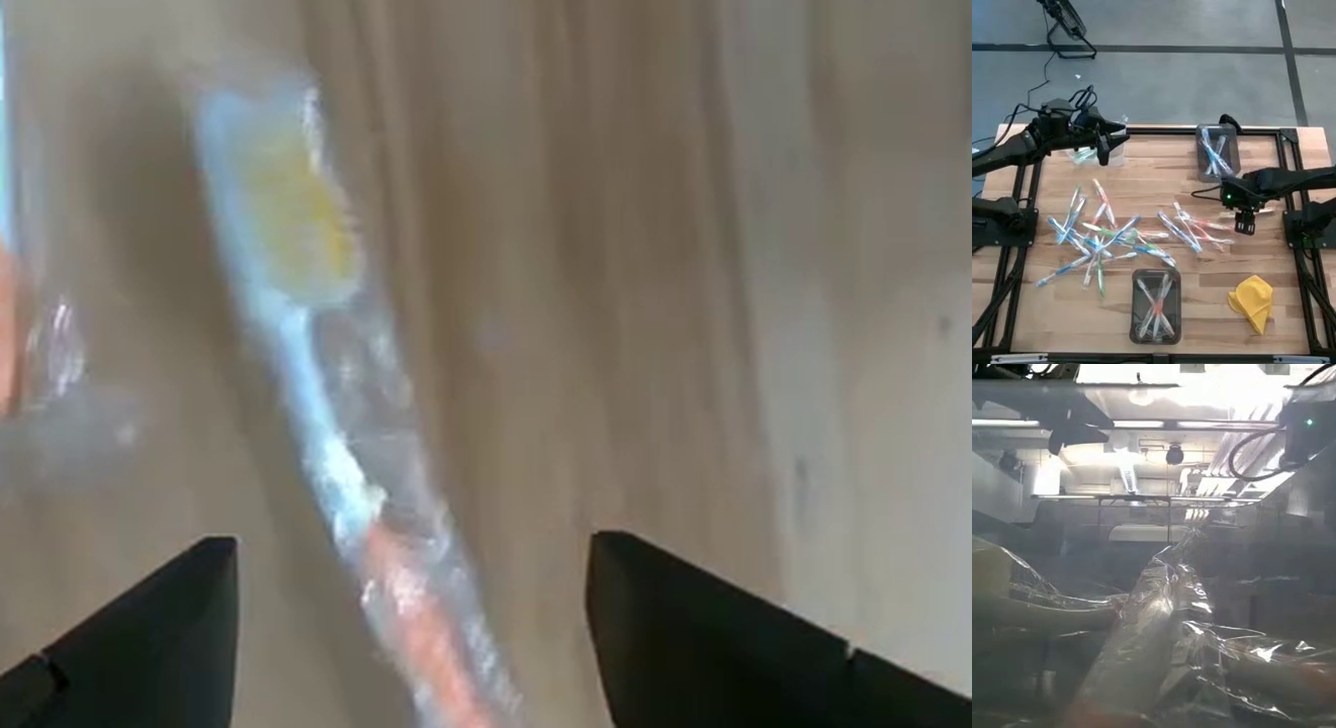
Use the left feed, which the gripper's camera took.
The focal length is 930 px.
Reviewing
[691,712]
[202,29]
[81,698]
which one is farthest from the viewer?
[202,29]

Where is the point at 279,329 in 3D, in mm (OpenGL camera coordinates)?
(-31, 5, -136)

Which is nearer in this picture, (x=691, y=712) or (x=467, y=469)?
(x=691, y=712)

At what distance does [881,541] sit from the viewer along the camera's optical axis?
6.63 inches

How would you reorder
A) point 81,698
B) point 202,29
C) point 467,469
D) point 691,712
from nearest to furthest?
point 81,698 < point 691,712 < point 202,29 < point 467,469

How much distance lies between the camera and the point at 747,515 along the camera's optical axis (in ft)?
0.530

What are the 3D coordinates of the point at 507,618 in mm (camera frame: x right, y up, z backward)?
(3, -43, -155)

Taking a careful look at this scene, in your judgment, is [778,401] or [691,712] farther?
[778,401]

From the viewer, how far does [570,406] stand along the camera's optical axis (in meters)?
0.150

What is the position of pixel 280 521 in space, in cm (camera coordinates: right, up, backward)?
(-3.2, -2.5, -14.2)

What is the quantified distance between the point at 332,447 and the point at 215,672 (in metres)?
0.058

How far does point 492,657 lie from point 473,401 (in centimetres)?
4.5

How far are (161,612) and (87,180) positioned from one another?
0.243ft

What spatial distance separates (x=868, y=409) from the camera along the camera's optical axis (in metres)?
0.162

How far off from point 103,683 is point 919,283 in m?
0.141

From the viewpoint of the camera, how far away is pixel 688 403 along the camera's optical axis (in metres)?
0.155

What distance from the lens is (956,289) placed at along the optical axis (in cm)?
16.2

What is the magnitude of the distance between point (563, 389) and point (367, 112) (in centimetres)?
5.2

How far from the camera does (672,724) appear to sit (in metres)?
0.086

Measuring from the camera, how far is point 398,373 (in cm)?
14.2

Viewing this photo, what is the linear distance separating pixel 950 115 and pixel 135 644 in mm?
143

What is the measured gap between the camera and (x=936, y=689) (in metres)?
0.072

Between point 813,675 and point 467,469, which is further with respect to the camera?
point 467,469
